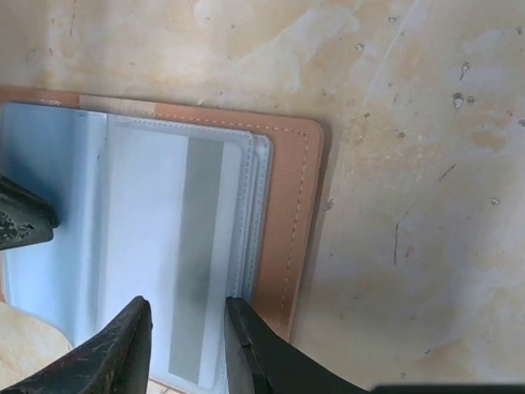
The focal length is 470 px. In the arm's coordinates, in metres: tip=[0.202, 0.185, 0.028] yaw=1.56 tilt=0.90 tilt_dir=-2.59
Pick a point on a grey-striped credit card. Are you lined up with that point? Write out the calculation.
Grey-striped credit card: at (200, 228)
Where the gripper would land, going straight down: (216, 294)
Offset right in the picture: about -0.006 m
Offset up in the picture: about 0.023 m
Picture right, in the arm's axes = (cos(yaw), sin(yaw)) = (cos(1.56), sin(1.56)) = (0.011, 1.000)
Picture up, in the arm's axes = (-sin(yaw), cos(yaw)) = (-1.000, 0.011)
Move = offset right * picture right + offset up * picture up = -0.006 * (0.011, 1.000) + 0.023 * (-1.000, 0.011) = (-0.023, -0.006) m
Target = tip + move = (0.202, 0.185) + (-0.023, -0.006) = (0.179, 0.179) m
Length of the move = sqrt((-0.023)^2 + (-0.006)^2) = 0.024 m
Lined up (within 0.02 m)? 0.024 >= 0.02, so no
